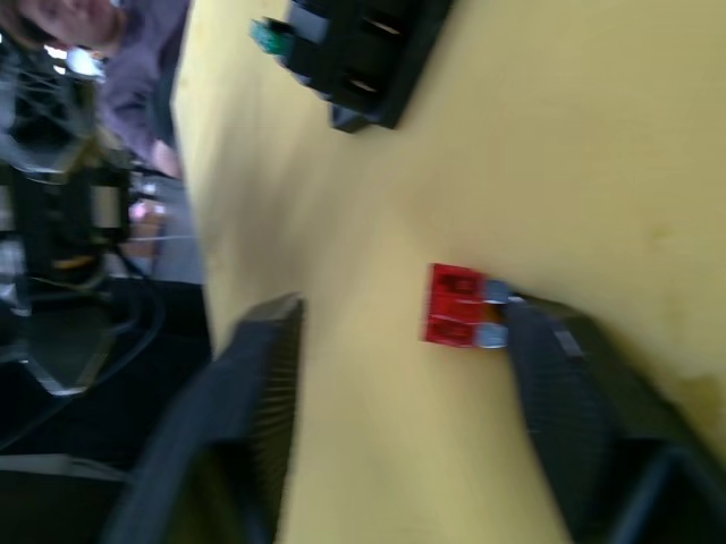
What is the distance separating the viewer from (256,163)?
0.224 meters

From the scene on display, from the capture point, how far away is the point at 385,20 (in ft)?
0.382

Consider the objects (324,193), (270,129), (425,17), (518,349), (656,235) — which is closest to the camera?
(656,235)

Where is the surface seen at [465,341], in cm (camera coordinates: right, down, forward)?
(2.2, 1.6, 9.6)

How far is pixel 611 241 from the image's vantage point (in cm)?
7.5

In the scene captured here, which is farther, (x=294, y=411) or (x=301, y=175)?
(x=301, y=175)

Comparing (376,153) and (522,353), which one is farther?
(376,153)

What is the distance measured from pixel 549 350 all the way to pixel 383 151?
0.265 feet

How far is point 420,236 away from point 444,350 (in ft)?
0.100

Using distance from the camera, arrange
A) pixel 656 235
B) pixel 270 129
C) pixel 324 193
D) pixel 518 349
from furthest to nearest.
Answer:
pixel 270 129 → pixel 324 193 → pixel 518 349 → pixel 656 235

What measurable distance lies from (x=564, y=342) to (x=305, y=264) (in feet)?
0.365

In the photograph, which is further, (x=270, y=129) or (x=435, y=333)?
(x=270, y=129)

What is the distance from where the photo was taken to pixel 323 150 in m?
0.166

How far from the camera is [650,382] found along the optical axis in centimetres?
6.9

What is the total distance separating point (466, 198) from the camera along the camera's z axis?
0.105 meters

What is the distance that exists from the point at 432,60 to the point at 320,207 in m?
0.065

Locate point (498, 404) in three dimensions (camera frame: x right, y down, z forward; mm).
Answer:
(28, 28, 92)

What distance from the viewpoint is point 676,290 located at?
67 mm

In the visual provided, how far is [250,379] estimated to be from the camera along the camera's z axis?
6.6 cm

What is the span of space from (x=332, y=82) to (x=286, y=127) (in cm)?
8.1

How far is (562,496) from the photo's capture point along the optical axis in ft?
0.238

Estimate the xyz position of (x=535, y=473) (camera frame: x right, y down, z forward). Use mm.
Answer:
(31, 37, 80)
